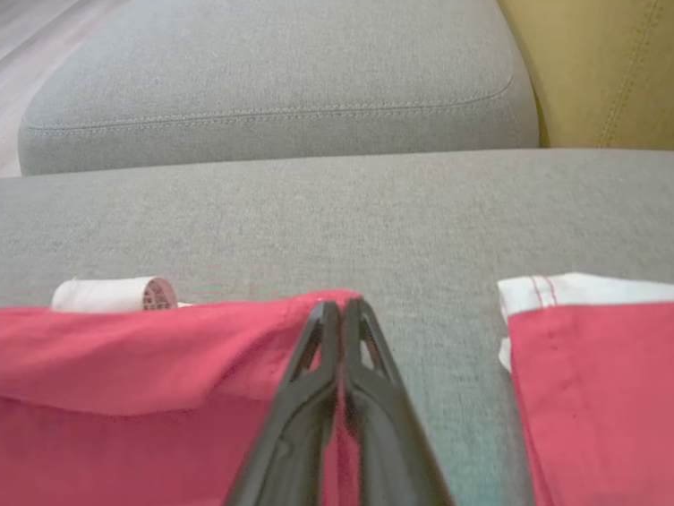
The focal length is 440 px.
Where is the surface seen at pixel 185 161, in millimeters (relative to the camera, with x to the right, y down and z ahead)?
(-146, -88, 431)

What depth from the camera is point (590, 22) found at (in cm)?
35.7

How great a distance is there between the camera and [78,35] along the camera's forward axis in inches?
66.00

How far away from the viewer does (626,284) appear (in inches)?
5.63

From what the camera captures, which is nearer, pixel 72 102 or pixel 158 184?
pixel 158 184

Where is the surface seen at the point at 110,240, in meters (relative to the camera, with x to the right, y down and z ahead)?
(-0.120, -0.007, 0.234)

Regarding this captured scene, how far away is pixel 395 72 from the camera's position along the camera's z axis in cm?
40.7

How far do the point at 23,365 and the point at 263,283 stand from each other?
9.6 centimetres

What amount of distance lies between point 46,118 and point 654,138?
55.7 centimetres

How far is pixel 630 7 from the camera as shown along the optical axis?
1.039ft

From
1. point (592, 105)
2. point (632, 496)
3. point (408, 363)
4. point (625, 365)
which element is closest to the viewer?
point (632, 496)

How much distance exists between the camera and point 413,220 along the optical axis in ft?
0.746

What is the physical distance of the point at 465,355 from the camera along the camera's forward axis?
0.538 feet

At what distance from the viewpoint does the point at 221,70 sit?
1.429ft

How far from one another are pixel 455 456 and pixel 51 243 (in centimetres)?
22.9

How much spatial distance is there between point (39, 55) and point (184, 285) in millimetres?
1848

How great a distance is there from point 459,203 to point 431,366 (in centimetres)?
10.6

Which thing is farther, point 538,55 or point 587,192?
point 538,55

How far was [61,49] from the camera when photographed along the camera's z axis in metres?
1.588

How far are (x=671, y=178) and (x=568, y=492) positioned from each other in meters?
0.224

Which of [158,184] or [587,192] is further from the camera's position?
[158,184]

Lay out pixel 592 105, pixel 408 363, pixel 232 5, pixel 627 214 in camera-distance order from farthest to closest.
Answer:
pixel 232 5, pixel 592 105, pixel 627 214, pixel 408 363

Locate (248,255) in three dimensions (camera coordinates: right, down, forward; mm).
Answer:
(-43, 1, 215)
